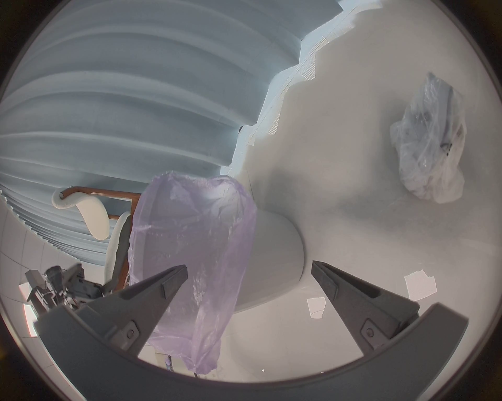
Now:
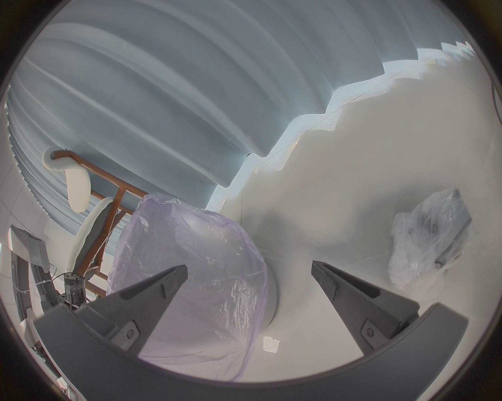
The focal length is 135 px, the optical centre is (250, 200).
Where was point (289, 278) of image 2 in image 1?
[309, 225]
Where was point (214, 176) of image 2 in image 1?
[214, 158]
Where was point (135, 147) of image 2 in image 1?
[134, 158]
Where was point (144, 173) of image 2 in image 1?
[150, 179]
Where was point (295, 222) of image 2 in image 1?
[300, 171]
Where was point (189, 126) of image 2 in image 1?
[176, 120]
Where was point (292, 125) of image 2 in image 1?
[273, 86]
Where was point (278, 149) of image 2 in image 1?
[267, 113]
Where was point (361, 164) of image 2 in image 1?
[346, 97]
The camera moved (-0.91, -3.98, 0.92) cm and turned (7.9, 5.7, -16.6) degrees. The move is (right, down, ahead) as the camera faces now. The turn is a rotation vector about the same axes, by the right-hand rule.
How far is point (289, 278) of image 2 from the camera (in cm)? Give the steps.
Same point in image 1: (309, 225)
Lens distortion: too large to triangulate
Depth ≈ 21.9 cm
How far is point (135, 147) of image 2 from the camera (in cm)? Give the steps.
Same point in image 1: (134, 158)
Lens distortion: too large to triangulate
Depth ≈ 40.4 cm
